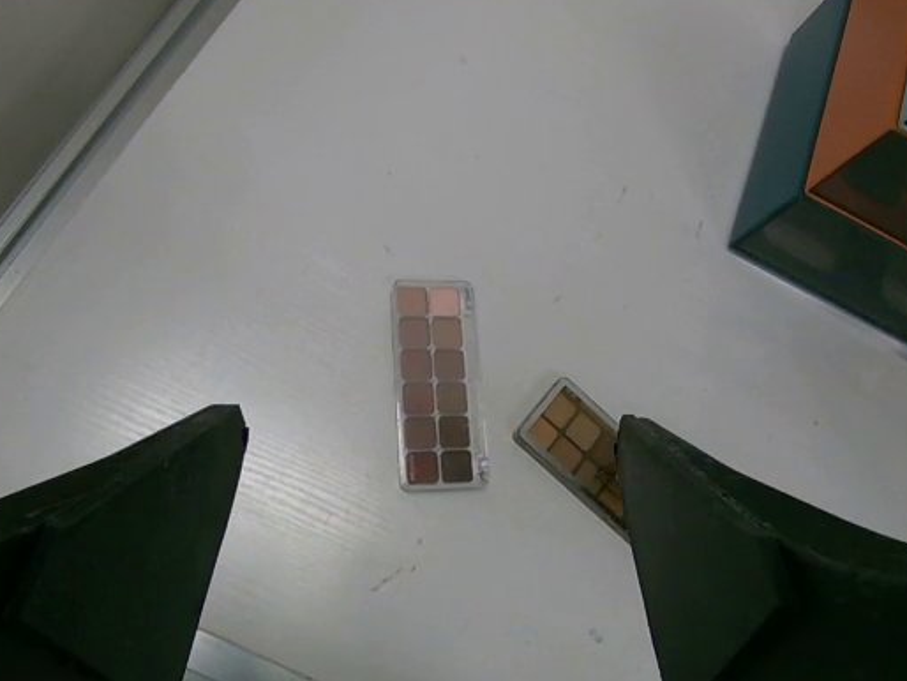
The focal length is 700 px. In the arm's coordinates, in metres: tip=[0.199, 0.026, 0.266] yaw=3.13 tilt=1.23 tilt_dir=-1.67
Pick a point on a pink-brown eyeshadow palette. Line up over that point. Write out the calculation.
Pink-brown eyeshadow palette: pixel (443, 457)
Where the gripper would land: (329, 528)
Offset right in the picture: about 0.065 m
Offset up in the picture: about 0.042 m
Picture right, in the arm's axes = (cos(yaw), sin(yaw)) = (cos(3.13), sin(3.13)) = (-1.000, 0.012)
Picture up, in the arm's axes = (-sin(yaw), cos(yaw)) = (-0.012, -1.000)
Move = offset right * picture right + offset up * picture up = 0.065 * (-1.000, 0.012) + 0.042 * (-0.012, -1.000) = (-0.066, -0.041) m
Goal = tip + move = (0.199, 0.026) + (-0.066, -0.041) = (0.133, -0.015) m
Distance to move = sqrt((-0.066)^2 + (-0.041)^2) = 0.078 m
Lined up to begin with (within 0.02 m)? 0.078 >= 0.02, so no
